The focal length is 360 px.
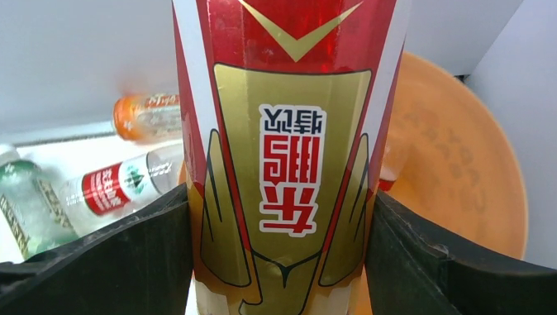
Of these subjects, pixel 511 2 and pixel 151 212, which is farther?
pixel 511 2

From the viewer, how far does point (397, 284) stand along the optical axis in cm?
9.5

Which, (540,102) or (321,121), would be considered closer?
(321,121)

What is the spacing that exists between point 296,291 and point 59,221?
0.463 metres

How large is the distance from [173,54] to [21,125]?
1.034 ft

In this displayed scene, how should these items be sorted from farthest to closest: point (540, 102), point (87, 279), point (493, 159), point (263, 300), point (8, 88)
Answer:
point (8, 88)
point (540, 102)
point (493, 159)
point (263, 300)
point (87, 279)

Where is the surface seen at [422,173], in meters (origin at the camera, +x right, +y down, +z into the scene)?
(0.154, 0.017, 0.376)

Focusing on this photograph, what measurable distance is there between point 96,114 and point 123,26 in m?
0.215

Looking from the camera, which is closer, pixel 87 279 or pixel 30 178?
pixel 87 279

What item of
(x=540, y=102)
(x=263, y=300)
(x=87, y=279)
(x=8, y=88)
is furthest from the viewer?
(x=8, y=88)

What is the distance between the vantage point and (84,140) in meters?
0.558

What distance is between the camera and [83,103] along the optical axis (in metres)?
0.527

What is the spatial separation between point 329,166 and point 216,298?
60mm

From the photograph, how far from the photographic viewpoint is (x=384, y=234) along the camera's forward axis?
107mm

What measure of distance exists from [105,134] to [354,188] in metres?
0.545

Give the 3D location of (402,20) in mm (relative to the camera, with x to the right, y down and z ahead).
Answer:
(32, -35, 90)

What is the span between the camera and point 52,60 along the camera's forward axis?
43.4 centimetres

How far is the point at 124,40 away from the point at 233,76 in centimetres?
38.2

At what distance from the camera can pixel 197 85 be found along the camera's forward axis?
0.306 feet

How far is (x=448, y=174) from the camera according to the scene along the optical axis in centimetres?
32.6

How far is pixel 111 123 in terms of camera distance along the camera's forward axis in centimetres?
56.5

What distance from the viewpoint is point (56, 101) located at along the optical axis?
51.6 centimetres

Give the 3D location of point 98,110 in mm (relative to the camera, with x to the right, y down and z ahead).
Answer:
(-276, -73, 548)
